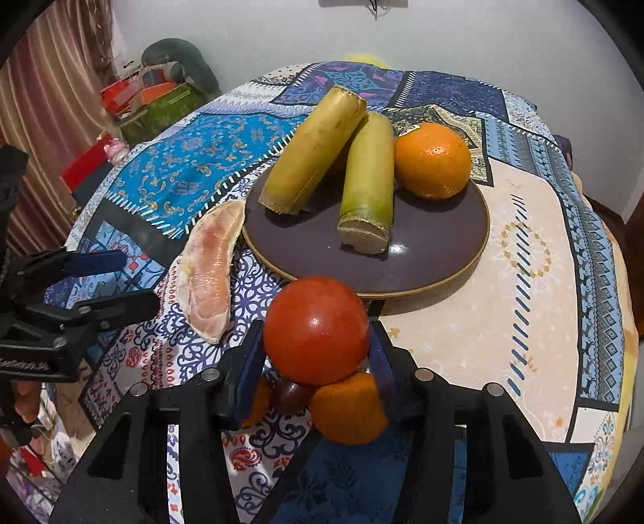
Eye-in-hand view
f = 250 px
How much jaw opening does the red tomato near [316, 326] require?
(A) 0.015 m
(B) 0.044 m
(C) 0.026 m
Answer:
(B) 0.044 m
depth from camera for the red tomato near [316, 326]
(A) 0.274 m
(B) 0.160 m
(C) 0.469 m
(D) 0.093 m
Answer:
(D) 0.093 m
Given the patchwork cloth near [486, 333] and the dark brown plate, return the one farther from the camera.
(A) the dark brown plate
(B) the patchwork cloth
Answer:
(A) the dark brown plate
